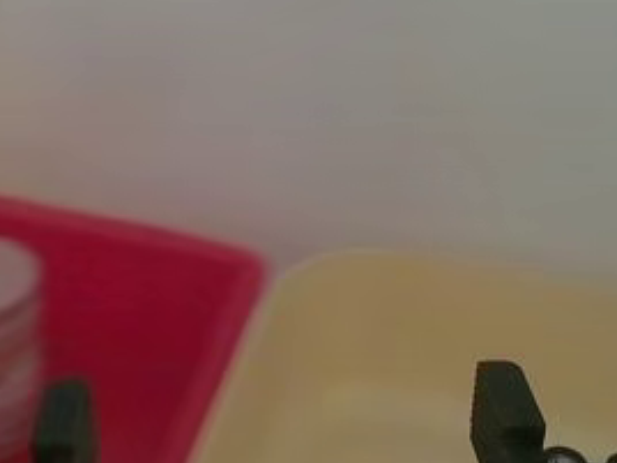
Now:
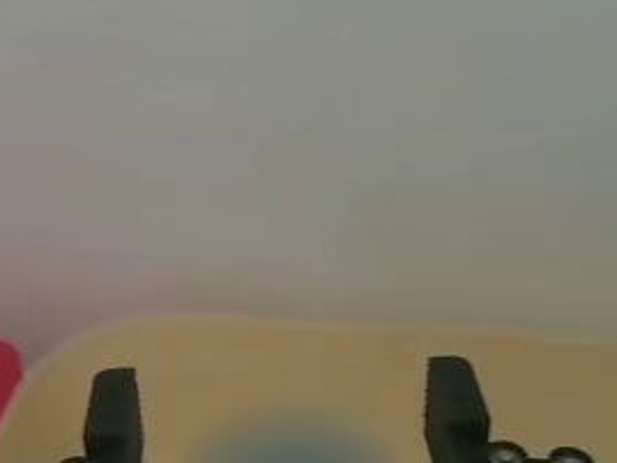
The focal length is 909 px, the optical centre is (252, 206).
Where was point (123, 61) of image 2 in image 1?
[388, 32]
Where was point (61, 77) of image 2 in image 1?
[330, 39]
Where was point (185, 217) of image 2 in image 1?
[409, 176]
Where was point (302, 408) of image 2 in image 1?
[492, 353]
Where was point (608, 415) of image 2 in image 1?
out of view
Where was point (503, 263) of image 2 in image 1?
out of view
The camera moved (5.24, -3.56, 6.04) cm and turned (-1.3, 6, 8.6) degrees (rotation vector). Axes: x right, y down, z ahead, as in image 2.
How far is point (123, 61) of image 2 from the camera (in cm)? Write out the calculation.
Match in image 1: (388, 32)
Lens distortion: small
Corrected for the turn = (388, 32) rotated by (1.3, -6, -8.6) degrees = (264, 1)
Disparity in x = 264 - 123 = 141 px
Pixels from centre = 264 - 252 = 12 px
Depth = (focal length * move right - pixels from centre * move ahead) / disparity = (909 * 5.24 - 12 * 6.04) / 141 = (4763.16 - 72.48) / 141 = 4690.68 / 141 = 33.3 cm
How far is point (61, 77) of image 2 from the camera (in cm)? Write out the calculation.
Match in image 1: (330, 39)
Lens distortion: small
Corrected for the turn = (330, 39) rotated by (1.3, -6, -8.6) degrees = (208, 15)
Disparity in x = 208 - 61 = 147 px
Pixels from centre = 208 - 252 = -44 px
Depth = (focal length * move right - pixels from centre * move ahead) / disparity = (909 * 5.24 - (-44) * 6.04) / 147 = (4763.16 - (-265.76)) / 147 = 5028.92 / 147 = 34.2 cm
